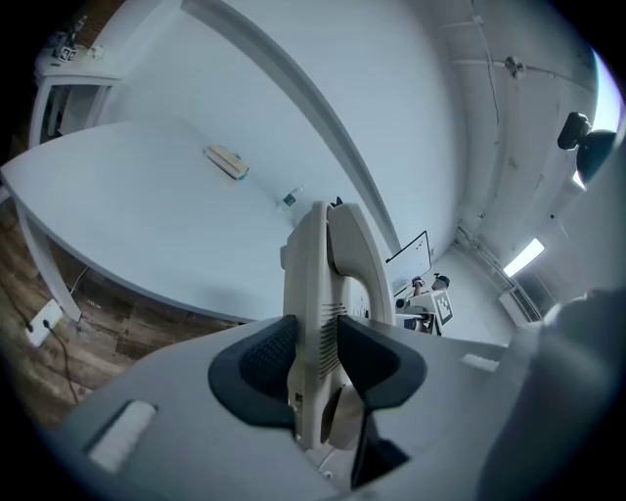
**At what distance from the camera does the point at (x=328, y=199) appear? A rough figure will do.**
around 1.4 m

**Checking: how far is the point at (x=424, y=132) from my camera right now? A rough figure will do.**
around 1.1 m

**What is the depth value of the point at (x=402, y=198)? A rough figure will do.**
around 1.5 m

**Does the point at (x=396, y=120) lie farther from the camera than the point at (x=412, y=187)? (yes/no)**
no

